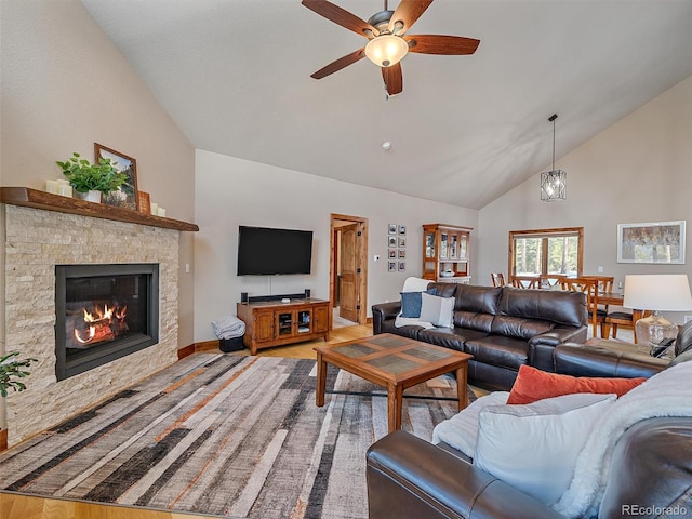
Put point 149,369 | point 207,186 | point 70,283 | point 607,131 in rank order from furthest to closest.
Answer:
point 607,131 > point 207,186 > point 149,369 > point 70,283

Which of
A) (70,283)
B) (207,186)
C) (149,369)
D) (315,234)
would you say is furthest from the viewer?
(315,234)

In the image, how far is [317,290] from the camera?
5246 mm

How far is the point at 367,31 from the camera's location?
202 cm

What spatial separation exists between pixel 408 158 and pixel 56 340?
4830 millimetres

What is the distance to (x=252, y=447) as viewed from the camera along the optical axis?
2066mm

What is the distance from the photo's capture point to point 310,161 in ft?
15.7

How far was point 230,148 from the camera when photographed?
13.9ft

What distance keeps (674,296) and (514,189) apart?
19.7 feet

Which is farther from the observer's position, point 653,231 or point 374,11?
point 653,231

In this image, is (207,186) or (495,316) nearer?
(495,316)

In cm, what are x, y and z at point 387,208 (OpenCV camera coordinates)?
(81, -100, 621)

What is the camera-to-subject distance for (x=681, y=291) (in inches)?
84.2

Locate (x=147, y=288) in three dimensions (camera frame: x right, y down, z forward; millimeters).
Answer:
(-2115, 305, 3404)

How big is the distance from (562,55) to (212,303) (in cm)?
531

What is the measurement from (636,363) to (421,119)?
12.0 ft

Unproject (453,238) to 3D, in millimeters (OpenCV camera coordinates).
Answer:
(2391, -469, 7098)

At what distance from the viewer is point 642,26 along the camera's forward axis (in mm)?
3709

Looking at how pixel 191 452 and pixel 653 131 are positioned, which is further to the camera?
pixel 653 131

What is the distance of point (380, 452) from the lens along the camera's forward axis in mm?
1042

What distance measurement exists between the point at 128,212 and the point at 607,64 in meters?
5.91

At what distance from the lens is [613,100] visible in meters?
5.25

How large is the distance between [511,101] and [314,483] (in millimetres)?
4949
